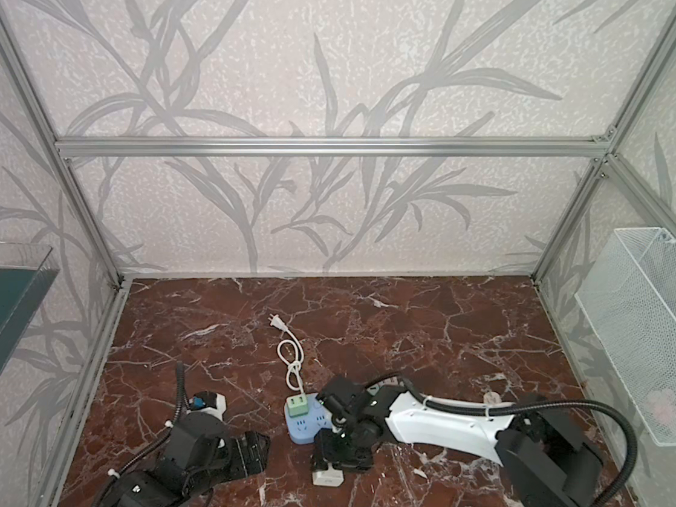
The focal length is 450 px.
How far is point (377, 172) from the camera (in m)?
1.04
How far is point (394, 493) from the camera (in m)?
0.86
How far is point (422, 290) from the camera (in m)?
1.22
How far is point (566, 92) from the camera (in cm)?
90.9
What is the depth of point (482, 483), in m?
0.88
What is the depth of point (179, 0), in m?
0.78
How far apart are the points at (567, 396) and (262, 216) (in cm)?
83.8
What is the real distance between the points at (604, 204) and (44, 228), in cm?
126.1
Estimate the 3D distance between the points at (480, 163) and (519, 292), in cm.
38.8
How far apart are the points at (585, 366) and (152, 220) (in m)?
1.15
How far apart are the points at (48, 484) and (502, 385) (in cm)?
100.5
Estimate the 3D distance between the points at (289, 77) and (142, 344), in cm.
69.3
